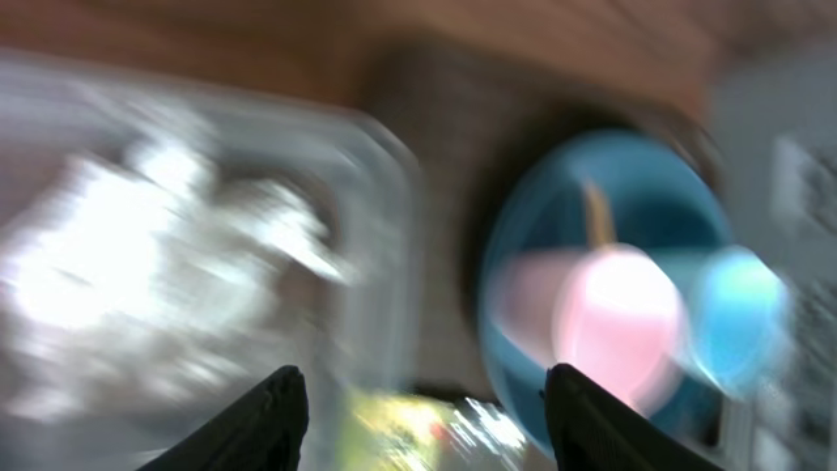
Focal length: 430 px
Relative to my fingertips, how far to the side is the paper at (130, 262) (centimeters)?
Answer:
Left by 14.0 cm.
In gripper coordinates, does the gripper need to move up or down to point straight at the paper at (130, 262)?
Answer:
Down.
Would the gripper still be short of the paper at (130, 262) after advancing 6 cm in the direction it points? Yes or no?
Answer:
Yes.
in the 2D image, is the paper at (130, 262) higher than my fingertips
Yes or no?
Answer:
Yes.
